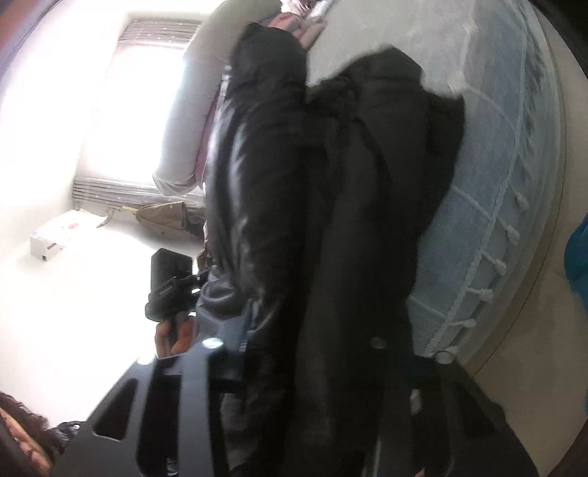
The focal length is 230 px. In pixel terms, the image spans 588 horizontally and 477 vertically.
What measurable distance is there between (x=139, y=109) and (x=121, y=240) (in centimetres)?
159.5

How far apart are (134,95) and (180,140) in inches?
91.30

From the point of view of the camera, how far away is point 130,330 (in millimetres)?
1155

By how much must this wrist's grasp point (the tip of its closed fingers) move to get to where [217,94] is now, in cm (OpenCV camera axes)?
(-27.4, -57.8, 51.8)

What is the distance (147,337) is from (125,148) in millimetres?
2273

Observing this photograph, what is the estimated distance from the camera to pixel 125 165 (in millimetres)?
2103

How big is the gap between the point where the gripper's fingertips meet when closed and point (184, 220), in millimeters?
2406

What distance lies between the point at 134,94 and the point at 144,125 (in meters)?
0.495

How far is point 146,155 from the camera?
2161 mm

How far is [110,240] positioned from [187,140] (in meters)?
1.906

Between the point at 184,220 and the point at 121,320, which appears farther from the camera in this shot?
the point at 184,220

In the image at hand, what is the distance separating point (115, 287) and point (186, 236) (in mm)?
1071

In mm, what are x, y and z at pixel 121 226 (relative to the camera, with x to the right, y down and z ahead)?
(-2049, -217, 2131)

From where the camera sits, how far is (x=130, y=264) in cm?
170.4

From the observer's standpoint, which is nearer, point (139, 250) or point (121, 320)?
point (121, 320)

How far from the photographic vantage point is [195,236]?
2373 millimetres

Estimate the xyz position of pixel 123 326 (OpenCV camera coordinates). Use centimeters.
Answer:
(-115.8, 55.9, 114.4)

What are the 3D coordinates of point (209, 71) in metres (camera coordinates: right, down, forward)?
(-0.287, -0.595, 0.568)

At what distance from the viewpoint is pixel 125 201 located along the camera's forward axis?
2211 mm

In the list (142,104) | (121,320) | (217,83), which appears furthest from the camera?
(142,104)

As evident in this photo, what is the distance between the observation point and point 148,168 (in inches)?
87.43

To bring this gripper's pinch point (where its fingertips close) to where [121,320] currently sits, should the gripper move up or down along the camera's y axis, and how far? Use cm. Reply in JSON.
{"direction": "down", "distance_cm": 49.6}

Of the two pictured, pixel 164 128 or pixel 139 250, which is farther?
pixel 139 250

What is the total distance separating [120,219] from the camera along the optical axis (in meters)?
2.229

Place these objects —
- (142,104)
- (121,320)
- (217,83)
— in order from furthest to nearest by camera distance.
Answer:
(142,104) > (121,320) > (217,83)

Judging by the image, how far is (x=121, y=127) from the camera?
6.239 feet
